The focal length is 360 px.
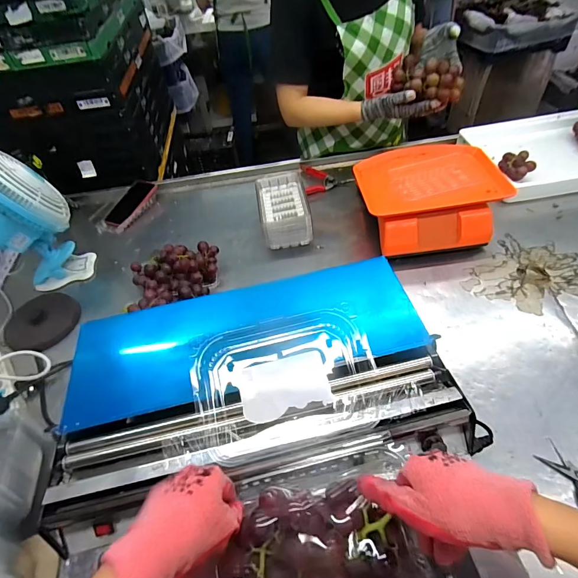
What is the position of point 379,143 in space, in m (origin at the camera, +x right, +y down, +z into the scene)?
(0.264, -0.424, 1.049)

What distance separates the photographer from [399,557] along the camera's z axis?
330 mm

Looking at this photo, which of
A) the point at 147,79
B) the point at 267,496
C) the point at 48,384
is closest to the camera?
the point at 267,496

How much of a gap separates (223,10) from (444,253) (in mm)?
1783

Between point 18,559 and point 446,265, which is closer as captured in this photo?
point 18,559

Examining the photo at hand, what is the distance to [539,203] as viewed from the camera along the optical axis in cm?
92.3

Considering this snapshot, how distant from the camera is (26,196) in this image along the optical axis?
0.65 metres

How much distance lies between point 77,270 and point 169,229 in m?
0.24

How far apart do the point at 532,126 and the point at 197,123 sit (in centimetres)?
169.4

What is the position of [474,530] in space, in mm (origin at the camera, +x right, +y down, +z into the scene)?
(131, 170, 252)

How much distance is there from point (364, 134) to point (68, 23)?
73.2 centimetres

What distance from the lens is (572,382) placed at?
59.3 centimetres

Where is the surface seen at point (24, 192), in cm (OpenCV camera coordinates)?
(-48.0, -17.4, 65.1)

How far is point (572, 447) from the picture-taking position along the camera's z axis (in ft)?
1.75

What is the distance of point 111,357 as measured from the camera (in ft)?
1.61

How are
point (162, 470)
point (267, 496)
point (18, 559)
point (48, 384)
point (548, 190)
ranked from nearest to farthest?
point (267, 496) < point (162, 470) < point (18, 559) < point (48, 384) < point (548, 190)

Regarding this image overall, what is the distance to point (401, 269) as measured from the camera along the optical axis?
2.662ft

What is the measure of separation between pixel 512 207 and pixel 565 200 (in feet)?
0.51

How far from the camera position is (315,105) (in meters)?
0.91

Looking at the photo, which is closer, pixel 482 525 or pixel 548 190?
pixel 482 525

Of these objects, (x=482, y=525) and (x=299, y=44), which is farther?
(x=299, y=44)

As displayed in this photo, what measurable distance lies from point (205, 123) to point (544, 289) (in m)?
2.04

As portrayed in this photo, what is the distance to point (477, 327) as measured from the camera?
677 mm
